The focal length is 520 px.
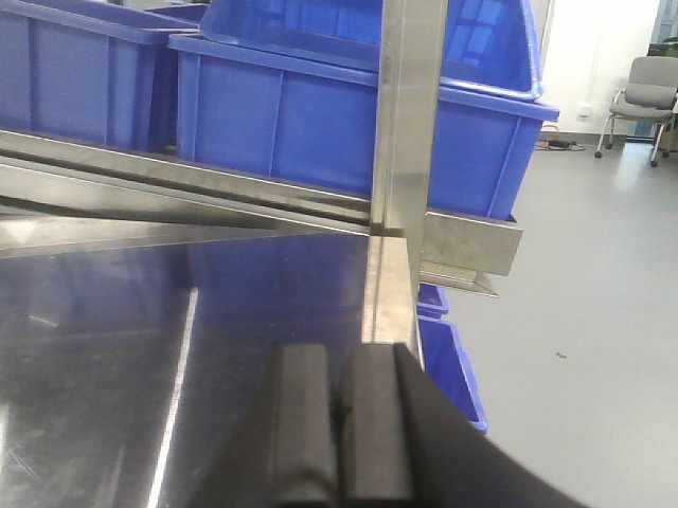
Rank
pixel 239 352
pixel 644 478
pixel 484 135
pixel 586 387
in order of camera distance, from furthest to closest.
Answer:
pixel 586 387 → pixel 644 478 → pixel 484 135 → pixel 239 352

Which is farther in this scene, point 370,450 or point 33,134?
point 33,134

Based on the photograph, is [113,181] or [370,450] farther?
[113,181]

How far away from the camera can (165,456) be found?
281 millimetres

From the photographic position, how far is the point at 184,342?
0.38 meters

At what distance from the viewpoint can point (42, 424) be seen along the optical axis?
300mm

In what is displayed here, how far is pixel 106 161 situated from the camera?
2.124 feet

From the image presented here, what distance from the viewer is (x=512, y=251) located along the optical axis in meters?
0.65

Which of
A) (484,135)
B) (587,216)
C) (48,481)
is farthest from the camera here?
(587,216)

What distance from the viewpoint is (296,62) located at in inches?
24.15

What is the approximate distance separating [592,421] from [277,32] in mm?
1238

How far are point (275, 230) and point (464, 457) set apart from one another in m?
0.54

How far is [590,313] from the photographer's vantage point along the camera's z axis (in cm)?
193.2

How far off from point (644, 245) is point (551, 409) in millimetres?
1521

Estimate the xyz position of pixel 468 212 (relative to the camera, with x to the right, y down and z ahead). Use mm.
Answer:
(165, -31, 665)

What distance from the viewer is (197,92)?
0.64 m

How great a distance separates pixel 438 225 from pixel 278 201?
0.20 meters

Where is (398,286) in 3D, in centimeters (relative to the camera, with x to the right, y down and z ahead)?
(5.5, 4.5, 47.8)

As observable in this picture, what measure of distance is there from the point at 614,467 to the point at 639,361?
0.53 metres

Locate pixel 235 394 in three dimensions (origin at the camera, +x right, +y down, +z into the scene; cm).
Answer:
(-6.4, 9.9, 33.1)

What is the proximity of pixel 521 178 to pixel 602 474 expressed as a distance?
0.93 meters

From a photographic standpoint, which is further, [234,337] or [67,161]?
[67,161]

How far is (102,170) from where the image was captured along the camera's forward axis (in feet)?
2.14
